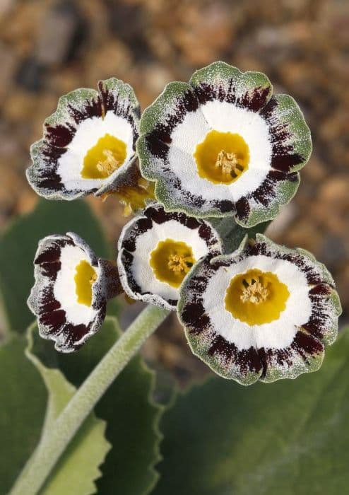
> distance camera the flower cluster @ (179, 218)
Give it in centimetres. Leave out the unit.
16.9
> Estimate depth: the yellow flower center @ (256, 297). Give it in centimetres. Leave out the unit.
17.1
> How far away from the viewer does the white ring on petal @ (266, 330) sit? Give it in centimetres. Leave out the unit.
17.2
> Is pixel (80, 315) less than 30cm out from the lens?
yep
